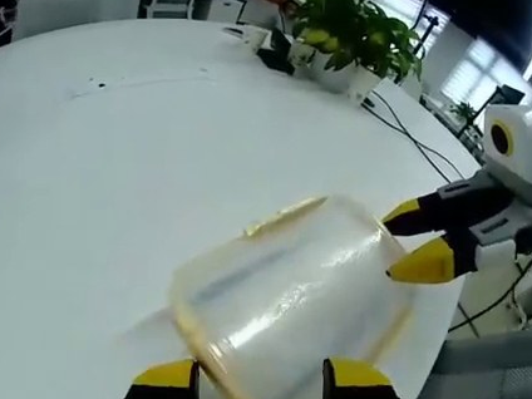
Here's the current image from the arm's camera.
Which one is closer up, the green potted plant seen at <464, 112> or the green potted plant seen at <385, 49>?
the green potted plant seen at <385, 49>
